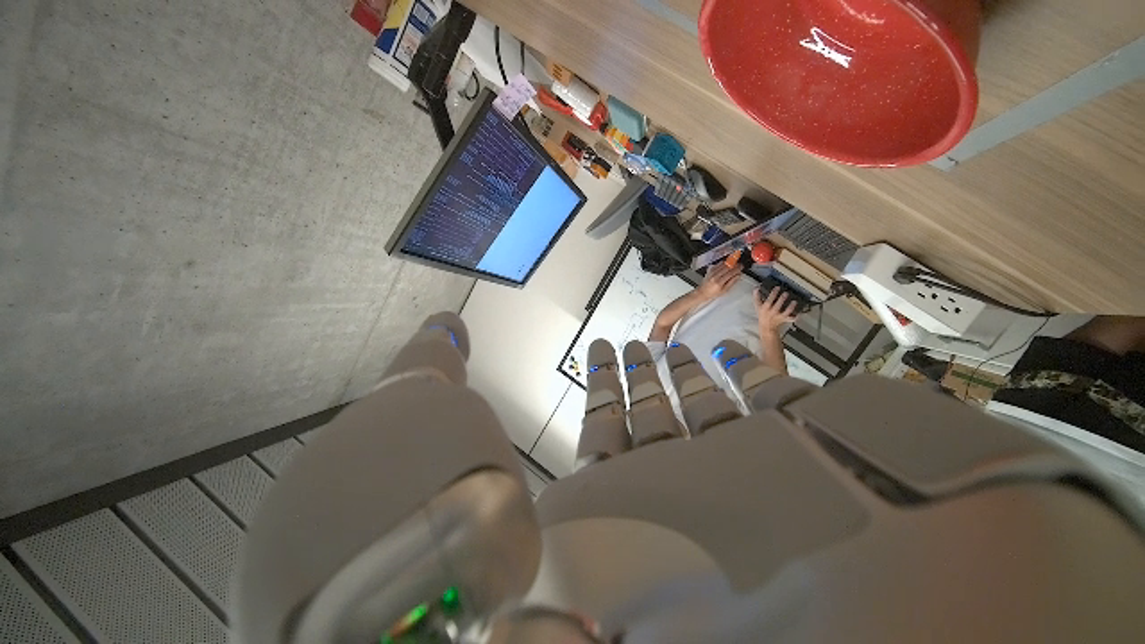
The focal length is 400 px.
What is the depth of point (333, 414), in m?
2.017
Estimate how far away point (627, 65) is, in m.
0.508
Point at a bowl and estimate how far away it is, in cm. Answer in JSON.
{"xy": [845, 70], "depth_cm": 27.9}
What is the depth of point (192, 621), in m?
1.078
